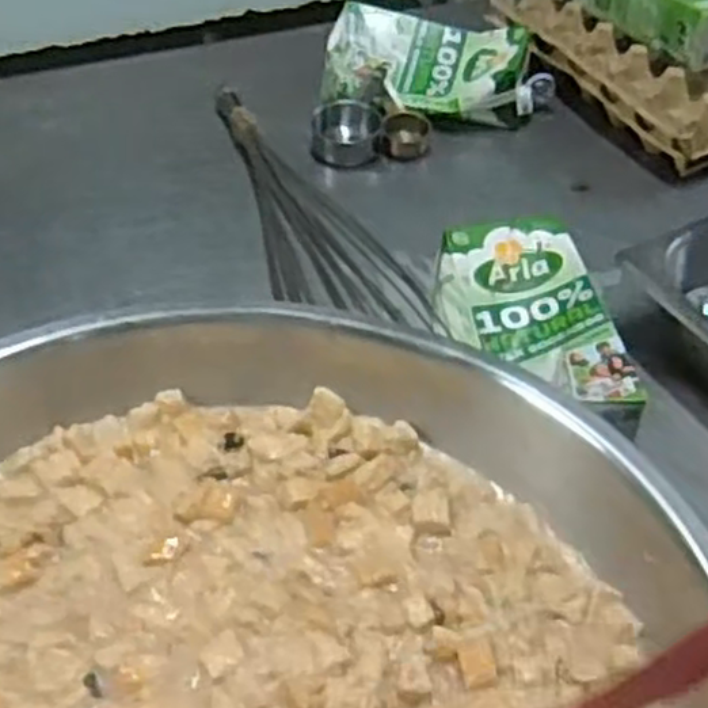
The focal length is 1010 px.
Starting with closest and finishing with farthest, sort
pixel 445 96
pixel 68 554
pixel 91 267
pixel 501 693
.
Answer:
1. pixel 501 693
2. pixel 68 554
3. pixel 91 267
4. pixel 445 96

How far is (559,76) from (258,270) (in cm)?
35.9

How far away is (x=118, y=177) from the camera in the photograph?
2.787 feet

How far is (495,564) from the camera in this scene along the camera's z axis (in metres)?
0.495

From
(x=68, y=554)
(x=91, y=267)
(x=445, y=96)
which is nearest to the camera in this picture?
(x=68, y=554)

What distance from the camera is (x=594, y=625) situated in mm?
470

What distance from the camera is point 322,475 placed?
53.6 cm

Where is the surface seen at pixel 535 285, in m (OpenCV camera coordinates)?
(0.128, -0.048, 0.711)

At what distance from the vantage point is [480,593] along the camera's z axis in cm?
48.4

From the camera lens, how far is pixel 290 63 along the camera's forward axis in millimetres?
1091

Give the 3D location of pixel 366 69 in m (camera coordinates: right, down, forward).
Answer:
(0.012, -0.259, 0.919)

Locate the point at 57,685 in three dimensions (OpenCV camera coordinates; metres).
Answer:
(-0.130, 0.146, 0.450)

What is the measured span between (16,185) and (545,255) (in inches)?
17.06

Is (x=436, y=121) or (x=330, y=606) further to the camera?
(x=436, y=121)

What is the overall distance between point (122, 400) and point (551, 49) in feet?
1.867

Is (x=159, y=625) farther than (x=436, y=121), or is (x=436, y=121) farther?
(x=436, y=121)

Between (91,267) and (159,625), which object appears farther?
(91,267)

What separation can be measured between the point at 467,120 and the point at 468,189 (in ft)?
0.228

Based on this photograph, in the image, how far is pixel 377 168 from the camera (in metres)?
0.890

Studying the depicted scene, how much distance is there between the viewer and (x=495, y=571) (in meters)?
0.493

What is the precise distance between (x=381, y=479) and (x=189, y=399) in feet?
0.418

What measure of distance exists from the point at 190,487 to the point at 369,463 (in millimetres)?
95

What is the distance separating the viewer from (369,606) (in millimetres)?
481
